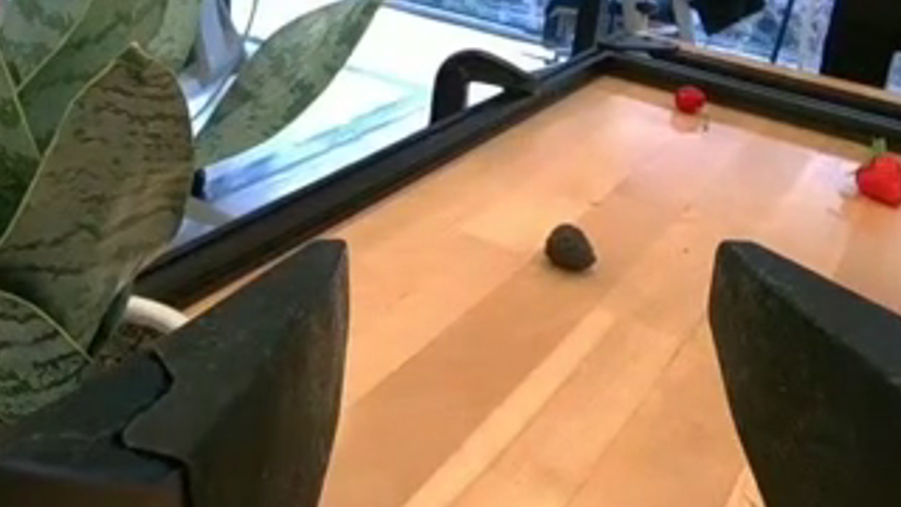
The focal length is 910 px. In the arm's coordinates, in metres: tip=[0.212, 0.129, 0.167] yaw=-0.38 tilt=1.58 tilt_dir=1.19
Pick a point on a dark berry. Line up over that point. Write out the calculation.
Dark berry: at (572, 243)
Where the gripper would land: below the picture
Error right in the picture ≈ 0.075 m
Error up in the picture ≈ 0.348 m
Picture right, in the arm's axes = (cos(yaw), sin(yaw)) = (cos(-0.38), sin(-0.38)) = (0.929, -0.371)
Picture up, in the arm's axes = (-sin(yaw), cos(yaw)) = (0.371, 0.929)
Move = error right × picture right + error up × picture up = 0.075 × (0.929, -0.371) + 0.348 × (0.371, 0.929) = (0.199, 0.295) m
Target = tip + move = (0.212, 0.129) + (0.199, 0.295) = (0.411, 0.424) m
Length of the move = √(0.199² + 0.295²) = 0.356 m
Already lined up (within 0.02 m)? 0.356 ≥ 0.02, so no
